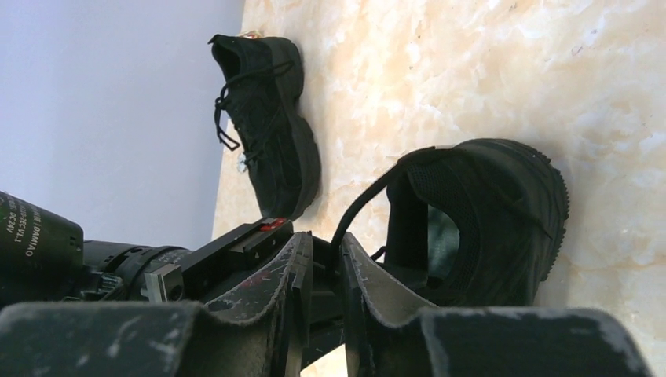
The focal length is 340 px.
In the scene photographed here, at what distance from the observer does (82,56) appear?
0.58 m

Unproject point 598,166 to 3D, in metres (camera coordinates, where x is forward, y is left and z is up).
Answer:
(0.219, -0.174, 0.016)

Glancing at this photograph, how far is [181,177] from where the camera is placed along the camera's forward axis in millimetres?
719

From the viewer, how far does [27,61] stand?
0.54 meters

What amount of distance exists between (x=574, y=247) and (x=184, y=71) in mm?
707

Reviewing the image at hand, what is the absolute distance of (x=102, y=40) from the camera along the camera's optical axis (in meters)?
0.59

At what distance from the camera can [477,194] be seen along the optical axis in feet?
0.62

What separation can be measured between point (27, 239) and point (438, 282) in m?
0.23

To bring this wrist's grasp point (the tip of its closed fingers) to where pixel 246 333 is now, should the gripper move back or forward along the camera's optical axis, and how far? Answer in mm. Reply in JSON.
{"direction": "back", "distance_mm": 101}

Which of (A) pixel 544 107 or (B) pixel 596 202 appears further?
(A) pixel 544 107

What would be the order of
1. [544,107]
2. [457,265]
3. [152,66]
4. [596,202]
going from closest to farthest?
[457,265], [596,202], [544,107], [152,66]

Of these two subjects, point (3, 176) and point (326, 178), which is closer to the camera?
point (326, 178)

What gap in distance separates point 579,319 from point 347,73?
16.43 inches

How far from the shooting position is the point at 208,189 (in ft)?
2.50

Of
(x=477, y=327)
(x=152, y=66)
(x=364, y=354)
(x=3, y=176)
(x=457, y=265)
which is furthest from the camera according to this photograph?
(x=152, y=66)

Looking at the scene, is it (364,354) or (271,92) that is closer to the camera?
(364,354)

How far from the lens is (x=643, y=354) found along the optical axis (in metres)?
0.03

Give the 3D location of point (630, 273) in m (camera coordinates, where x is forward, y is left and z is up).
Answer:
(0.204, -0.180, -0.050)

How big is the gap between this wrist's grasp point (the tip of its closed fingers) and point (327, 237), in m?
0.28

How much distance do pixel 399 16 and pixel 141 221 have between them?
617mm

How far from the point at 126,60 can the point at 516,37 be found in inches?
25.33

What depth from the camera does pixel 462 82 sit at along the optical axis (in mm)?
298

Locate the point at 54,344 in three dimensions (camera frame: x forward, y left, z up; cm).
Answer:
(3.1, 2.5, -1.4)

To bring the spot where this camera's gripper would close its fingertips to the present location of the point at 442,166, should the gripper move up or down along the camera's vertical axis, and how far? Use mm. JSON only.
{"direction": "up", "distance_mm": 35}

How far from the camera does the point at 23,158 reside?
0.56 m

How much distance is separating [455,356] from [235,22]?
82.1 centimetres

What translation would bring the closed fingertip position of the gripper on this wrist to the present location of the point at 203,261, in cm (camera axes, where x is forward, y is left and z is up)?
(0.2, 5.4, -1.1)
